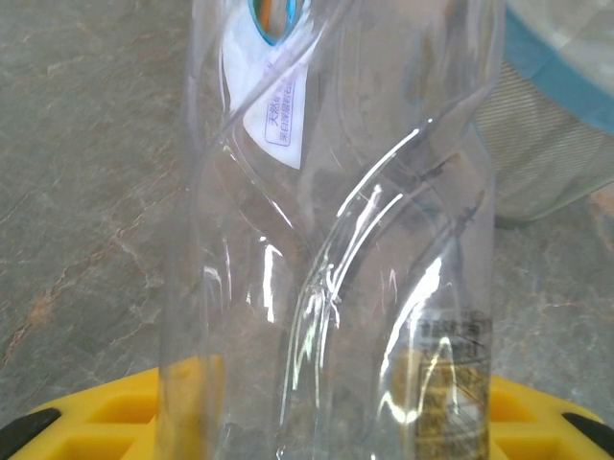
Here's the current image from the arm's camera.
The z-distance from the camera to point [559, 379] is 321 millimeters.
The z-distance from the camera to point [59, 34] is 331 millimeters.
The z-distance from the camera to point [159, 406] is 72 millimeters.
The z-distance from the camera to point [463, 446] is 55 millimeters.
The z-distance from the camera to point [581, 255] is 414 millimeters.
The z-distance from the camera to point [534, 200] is 343 millimeters.
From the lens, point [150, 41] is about 363 millimeters away.
